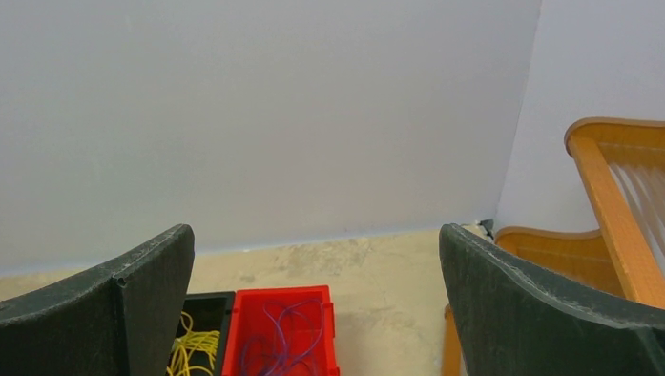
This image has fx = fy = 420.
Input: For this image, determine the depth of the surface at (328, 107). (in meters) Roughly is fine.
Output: Roughly 0.60 meters.
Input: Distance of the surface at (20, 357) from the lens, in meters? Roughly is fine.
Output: 0.06 meters or so.
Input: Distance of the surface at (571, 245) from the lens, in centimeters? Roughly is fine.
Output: The depth is 44 centimeters.
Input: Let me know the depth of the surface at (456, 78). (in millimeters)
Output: Depth: 602 millimeters.
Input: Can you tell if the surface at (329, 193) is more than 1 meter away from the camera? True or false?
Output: false
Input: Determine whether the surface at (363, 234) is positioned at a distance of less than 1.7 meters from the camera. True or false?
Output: true
